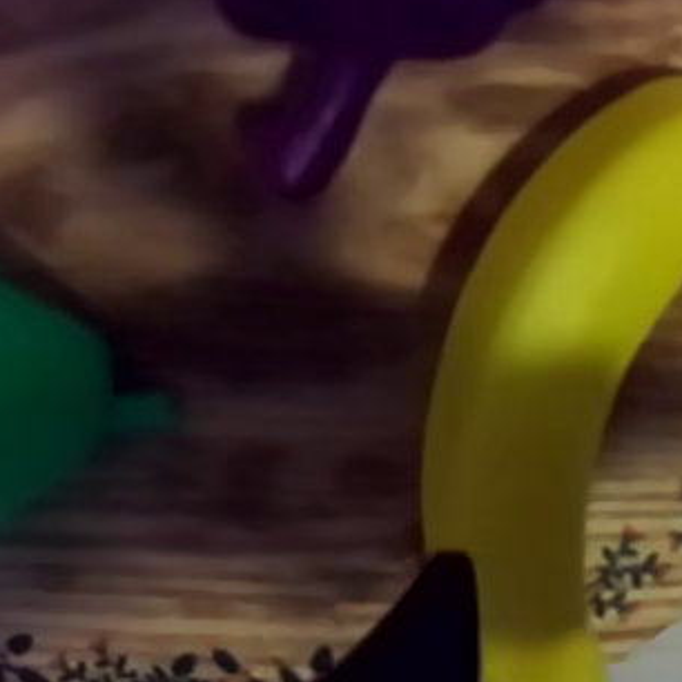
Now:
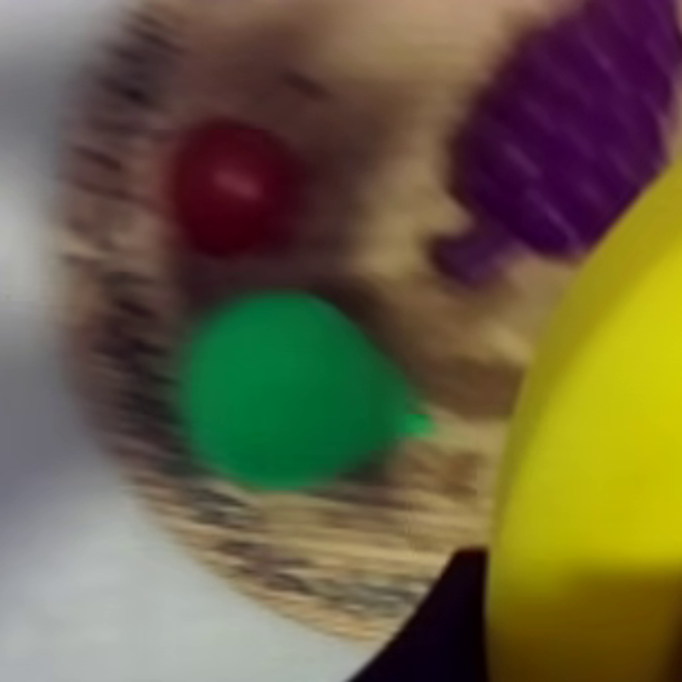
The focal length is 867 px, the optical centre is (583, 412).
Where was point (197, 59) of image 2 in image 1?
out of view
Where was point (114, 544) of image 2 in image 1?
out of view
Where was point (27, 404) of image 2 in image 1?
out of view
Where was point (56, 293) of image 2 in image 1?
out of view
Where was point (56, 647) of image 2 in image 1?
out of view
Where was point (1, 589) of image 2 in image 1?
out of view
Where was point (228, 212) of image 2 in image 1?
out of view
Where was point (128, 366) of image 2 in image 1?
out of view
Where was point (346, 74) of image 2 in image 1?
out of view
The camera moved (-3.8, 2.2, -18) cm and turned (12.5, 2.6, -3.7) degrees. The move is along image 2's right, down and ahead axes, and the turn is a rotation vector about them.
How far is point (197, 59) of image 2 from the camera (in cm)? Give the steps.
In image 1: out of view, so can't triangulate
Depth by eye ≈ 28.2 cm
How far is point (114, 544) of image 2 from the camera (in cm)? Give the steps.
In image 1: out of view, so can't triangulate
Depth by eye ≈ 31.9 cm
